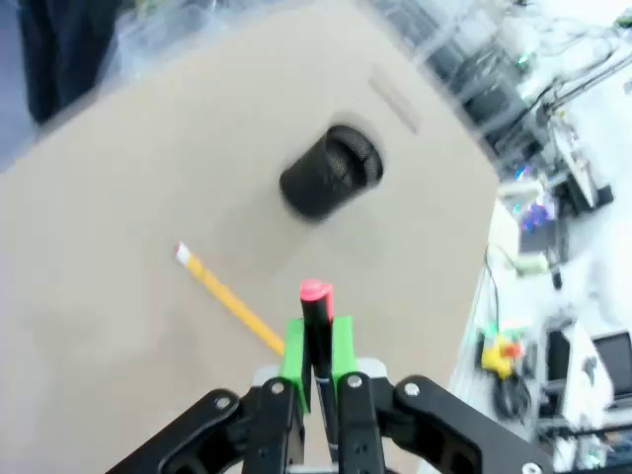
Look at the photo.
How far away from the viewer does the black pen at <317, 308> sit? A rough figure will do.
14 cm
From the camera's viewpoint, is the spot at <207, 430> closer in than the spot at <63, 326>? (yes/no)
Yes
what is distance between the black pen at <317, 308> and the spot at <520, 102>
A rough figure will do.
234 cm
Of the spot at <126, 188> and the spot at <520, 102>, which lies nearer to the camera?
The spot at <126, 188>
Please report the distance between the lens and the spot at <470, 385>. A rough figure will do.
73 cm
Say which is nearer to the lens: the spot at <295, 404> or the spot at <419, 351>.
The spot at <295, 404>
